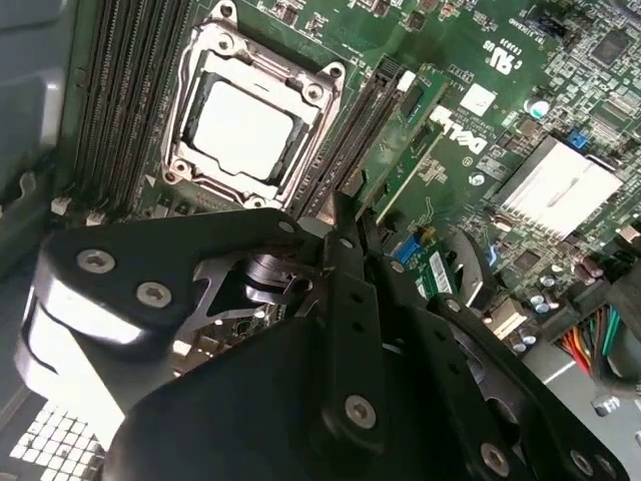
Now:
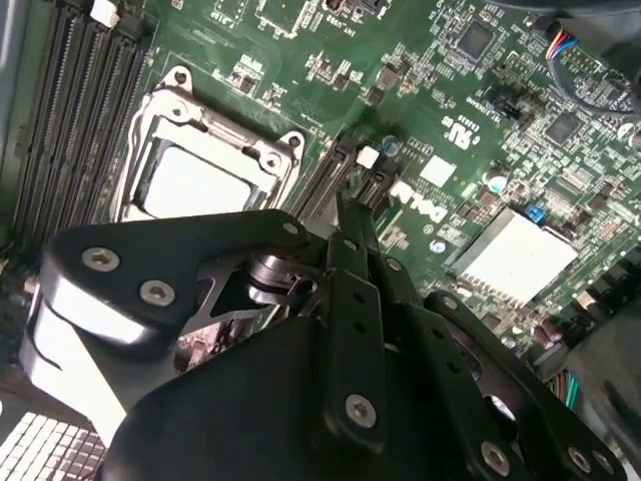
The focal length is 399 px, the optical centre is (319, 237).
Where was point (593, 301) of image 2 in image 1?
[638, 234]
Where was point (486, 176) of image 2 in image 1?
[527, 104]
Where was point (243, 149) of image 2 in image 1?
[286, 81]
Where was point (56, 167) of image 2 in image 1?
[112, 107]
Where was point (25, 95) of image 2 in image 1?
[84, 36]
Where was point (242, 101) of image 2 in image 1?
[285, 32]
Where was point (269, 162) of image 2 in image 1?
[311, 94]
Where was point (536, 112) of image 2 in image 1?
[582, 31]
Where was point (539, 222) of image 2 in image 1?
[582, 150]
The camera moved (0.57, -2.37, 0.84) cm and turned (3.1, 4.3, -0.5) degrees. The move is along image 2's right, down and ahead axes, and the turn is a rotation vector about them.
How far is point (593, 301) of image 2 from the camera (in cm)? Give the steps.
Match in image 1: (638, 234)
Lens distortion: small
Corrected for the turn = (638, 234) rotated by (-3.1, -4.3, 0.5) degrees = (592, 258)
Disparity in y = 258 - 301 = -43 px
Pixels from centre = 258 - 237 = 21 px
Depth = (focal length * move down - pixels from centre * move ahead) / disparity = (399 * (-2.37) - 21 * 0.84) / (-43) = (-945.63 - 17.64) / (-43) = -963.27 / (-43) = 22.4 cm
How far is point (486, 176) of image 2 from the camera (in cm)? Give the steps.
Match in image 1: (527, 104)
Lens distortion: small
Corrected for the turn = (527, 104) rotated by (-3.1, -4.3, 0.5) degrees = (488, 133)
Disparity in y = 133 - 176 = -43 px
Pixels from centre = 133 - 237 = -104 px
Depth = (focal length * move down - pixels from centre * move ahead) / disparity = (399 * (-2.37) - (-104) * 0.84) / (-43) = (-945.63 - (-87.36)) / (-43) = -858.27 / (-43) = 20.0 cm
